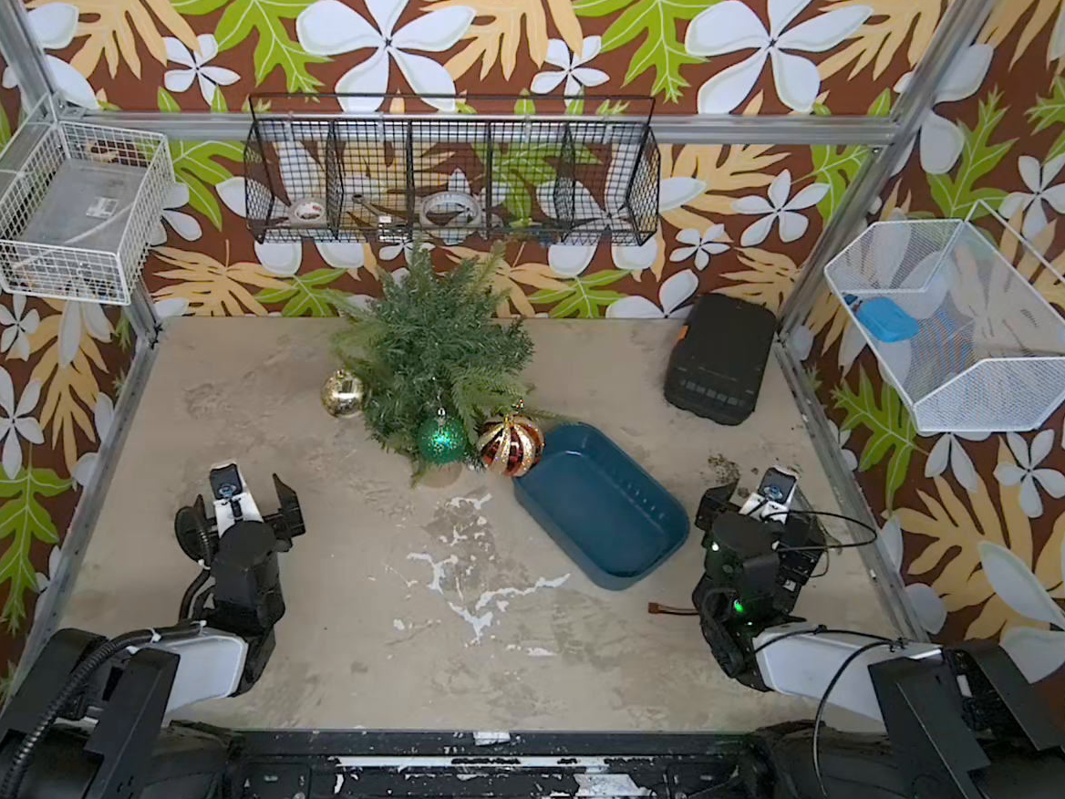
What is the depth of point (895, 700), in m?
0.460
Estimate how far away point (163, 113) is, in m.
0.953
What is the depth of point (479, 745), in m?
0.820
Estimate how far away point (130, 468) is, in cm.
105.3
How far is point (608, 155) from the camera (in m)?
0.966
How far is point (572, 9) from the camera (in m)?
0.846
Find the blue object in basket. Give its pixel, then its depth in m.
(885, 318), 0.877 m
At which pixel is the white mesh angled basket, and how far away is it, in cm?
(1000, 339), 79.5 cm
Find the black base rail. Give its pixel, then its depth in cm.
(289, 783), 76.3 cm
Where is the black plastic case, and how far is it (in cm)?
(719, 352), 115.0 cm
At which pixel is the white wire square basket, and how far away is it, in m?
(77, 210), 0.875 m
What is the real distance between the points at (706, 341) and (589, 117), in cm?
44.6
